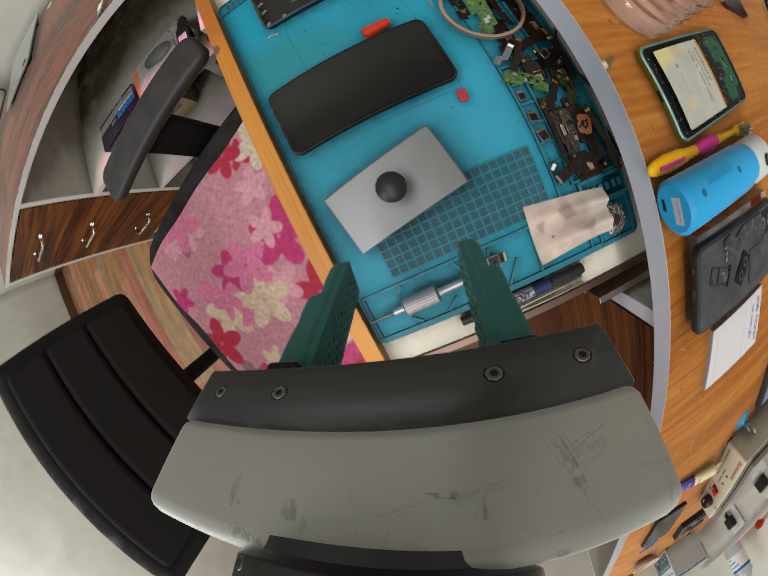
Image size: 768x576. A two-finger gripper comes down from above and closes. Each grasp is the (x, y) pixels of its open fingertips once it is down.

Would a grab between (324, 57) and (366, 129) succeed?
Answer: Yes

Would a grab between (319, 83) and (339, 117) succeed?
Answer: No

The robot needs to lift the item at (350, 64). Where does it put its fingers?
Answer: [[339, 49], [381, 122]]

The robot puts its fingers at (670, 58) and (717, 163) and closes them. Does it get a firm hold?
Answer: No

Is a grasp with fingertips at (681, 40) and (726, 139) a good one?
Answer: No

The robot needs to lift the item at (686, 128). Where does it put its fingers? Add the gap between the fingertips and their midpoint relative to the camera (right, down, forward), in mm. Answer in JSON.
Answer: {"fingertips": [[676, 28], [721, 126]], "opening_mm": 88, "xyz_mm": [256, -171, 84]}

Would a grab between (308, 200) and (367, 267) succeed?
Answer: No

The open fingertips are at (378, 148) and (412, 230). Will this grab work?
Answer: Yes

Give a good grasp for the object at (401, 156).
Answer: [[367, 153], [423, 228]]

